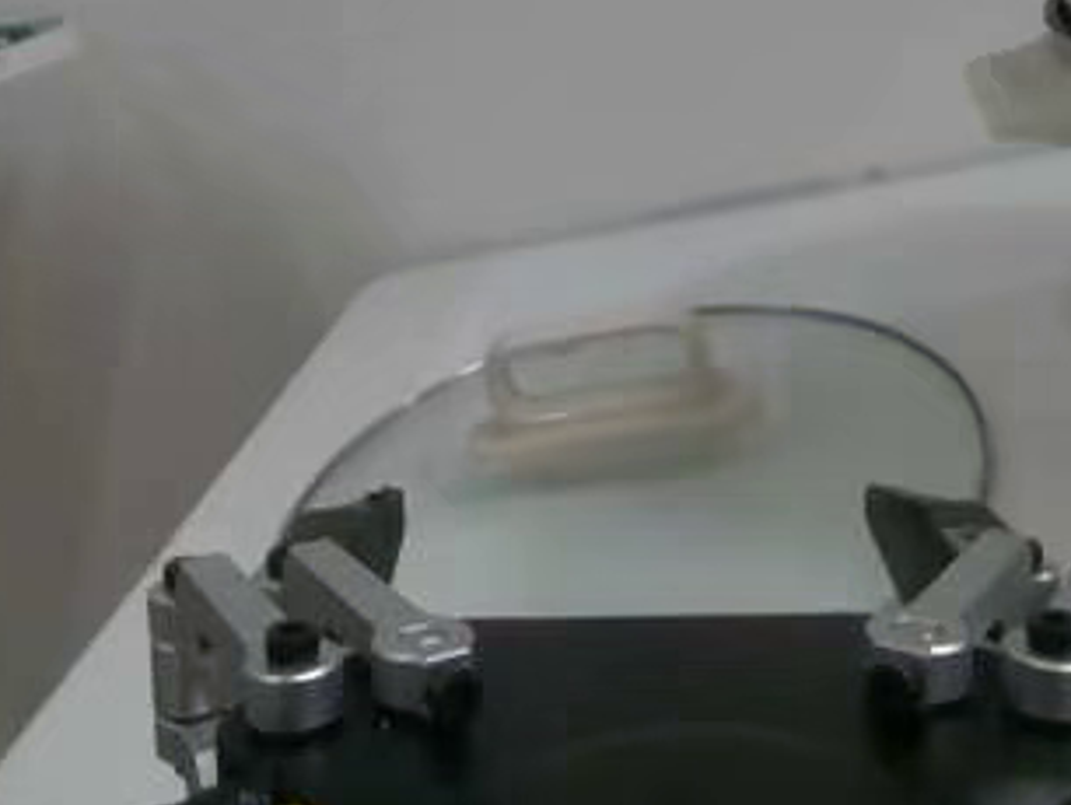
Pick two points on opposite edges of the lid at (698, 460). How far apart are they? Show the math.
Physical size: about 28.2 cm
Edges: (329, 471), (983, 452)
Size in the image = sqrt((983 - 329)^2 + (471 - 452)^2) = 654 px
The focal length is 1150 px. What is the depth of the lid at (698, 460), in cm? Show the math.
Distance from the camera = focal length * physical size / size in the image = 1150 * 28.2 / 654 = 49.6 cm
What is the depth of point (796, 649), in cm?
16.8
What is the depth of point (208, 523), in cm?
51.4
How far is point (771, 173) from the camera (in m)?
0.728
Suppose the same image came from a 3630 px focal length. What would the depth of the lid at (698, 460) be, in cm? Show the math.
Distance from the camera = focal length * physical size / size in the image = 3630 * 28.2 / 654 = 156.5 cm
